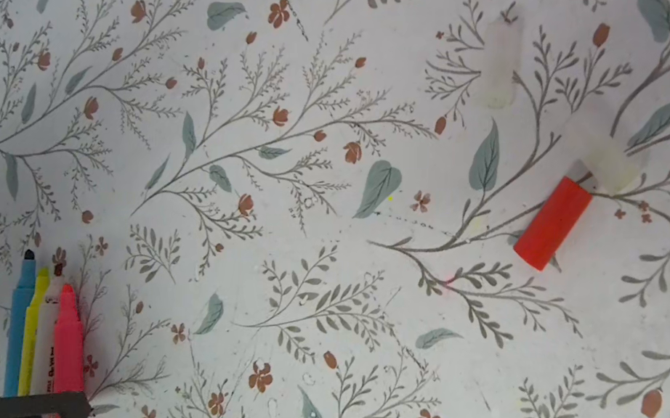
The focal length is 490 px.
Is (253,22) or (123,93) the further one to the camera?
(123,93)

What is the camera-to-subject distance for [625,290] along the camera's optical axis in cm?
18.5

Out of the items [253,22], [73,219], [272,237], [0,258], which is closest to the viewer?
[272,237]

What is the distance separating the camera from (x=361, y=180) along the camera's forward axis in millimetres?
266

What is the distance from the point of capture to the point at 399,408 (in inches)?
9.41

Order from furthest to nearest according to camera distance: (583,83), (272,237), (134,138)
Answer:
(134,138) → (272,237) → (583,83)

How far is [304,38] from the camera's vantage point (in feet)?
0.980

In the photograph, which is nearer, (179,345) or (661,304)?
(661,304)

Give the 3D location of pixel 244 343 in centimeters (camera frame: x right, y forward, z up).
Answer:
(-4.8, 30.0, -7.3)

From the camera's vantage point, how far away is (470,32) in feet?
0.782

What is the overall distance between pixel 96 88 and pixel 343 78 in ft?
0.697

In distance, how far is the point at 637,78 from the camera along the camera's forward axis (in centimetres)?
19.0

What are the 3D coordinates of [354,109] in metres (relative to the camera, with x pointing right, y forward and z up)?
(0.013, 0.273, 0.051)

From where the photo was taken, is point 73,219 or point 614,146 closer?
point 614,146

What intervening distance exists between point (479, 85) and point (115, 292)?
10.81 inches

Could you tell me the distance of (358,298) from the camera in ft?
0.852

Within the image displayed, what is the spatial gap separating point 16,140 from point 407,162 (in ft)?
1.140

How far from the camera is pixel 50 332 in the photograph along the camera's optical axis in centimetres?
38.1

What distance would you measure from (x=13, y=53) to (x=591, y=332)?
0.486 metres

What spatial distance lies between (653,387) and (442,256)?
108 millimetres

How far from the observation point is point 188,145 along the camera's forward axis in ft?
1.127

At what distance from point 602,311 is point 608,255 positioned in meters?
0.023

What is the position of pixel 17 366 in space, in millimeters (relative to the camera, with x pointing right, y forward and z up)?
(-211, 395, -103)
